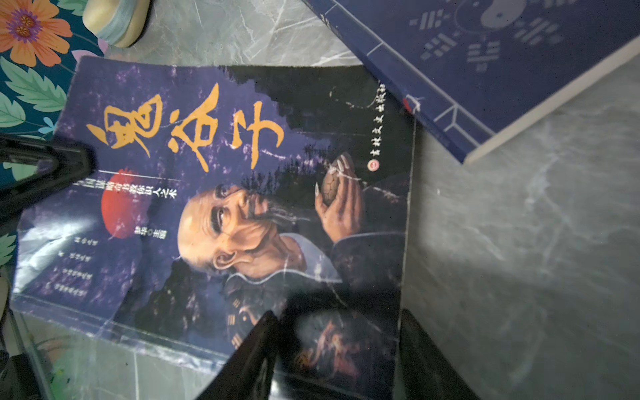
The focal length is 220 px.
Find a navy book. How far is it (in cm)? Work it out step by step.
Location: (236, 211)
Opposite edges: (201, 369), (225, 67)
Apparent size = sqrt((225 - 201)^2 + (369 - 67)^2) = 303 px
Real size ≈ 14.9 cm
Depth = focal length * real size / apparent size = 220 * 14.9 / 303 = 10.8 cm
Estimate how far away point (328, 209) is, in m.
0.104
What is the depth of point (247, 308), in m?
0.103
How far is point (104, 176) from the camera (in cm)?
13.6
